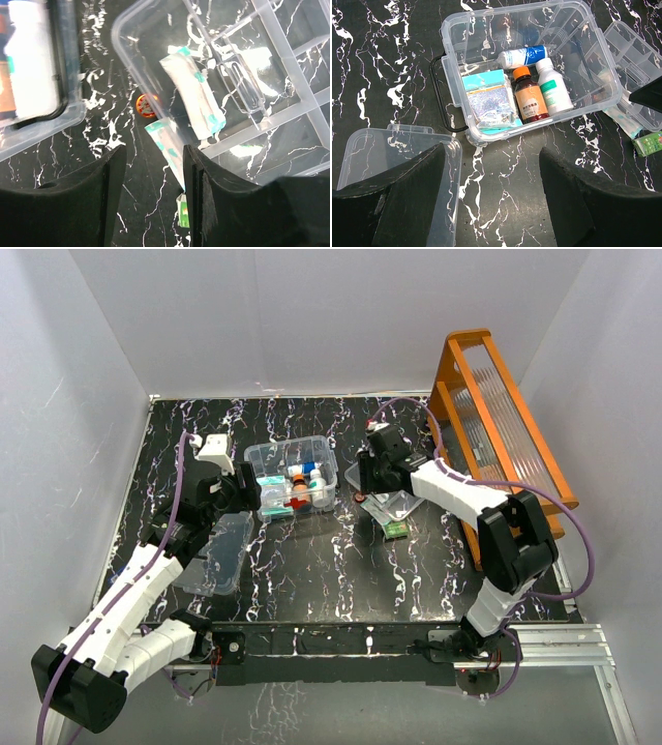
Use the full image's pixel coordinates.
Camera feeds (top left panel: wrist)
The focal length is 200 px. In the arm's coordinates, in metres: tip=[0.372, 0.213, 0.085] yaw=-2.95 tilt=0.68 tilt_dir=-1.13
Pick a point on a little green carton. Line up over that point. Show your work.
Little green carton: pixel (182, 212)
Where the gripper would land: (168, 127)
Offset right in the image ≈ 0.018 m
Offset up in the image ≈ -0.089 m
Image right, in the arm's axes = (cos(yaw), sin(yaw)) = (cos(-2.95), sin(-2.95)) = (-0.982, -0.190)
Image up, in the arm's axes = (-sin(yaw), cos(yaw)) = (0.190, -0.982)
Move = offset right * image right + offset up * image up = 0.018 * (-0.982, -0.190) + (-0.089) * (0.190, -0.982) = (-0.035, 0.084) m
Target = tip + move = (0.372, 0.213) + (-0.035, 0.084) = (0.337, 0.297) m
Length of the move = sqrt((-0.035)^2 + 0.084^2) = 0.091 m
Lined up before the move (within 0.02 m)? 0.091 >= 0.02, so no
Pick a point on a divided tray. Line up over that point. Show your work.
Divided tray: pixel (289, 77)
Where the gripper would land: (168, 127)
Offset right in the image ≈ 0.110 m
Offset up in the image ≈ 0.052 m
Image right, in the arm's axes = (cos(yaw), sin(yaw)) = (cos(-2.95), sin(-2.95)) = (-0.982, -0.190)
Image up, in the arm's axes = (-sin(yaw), cos(yaw)) = (0.190, -0.982)
Move = offset right * image right + offset up * image up = 0.110 * (-0.982, -0.190) + 0.052 * (0.190, -0.982) = (-0.098, -0.072) m
Target = tip + move = (0.372, 0.213) + (-0.098, -0.072) = (0.274, 0.141) m
Length of the move = sqrt((-0.098)^2 + (-0.072)^2) = 0.122 m
Lined up before the move (within 0.02 m)? 0.122 >= 0.02, so no
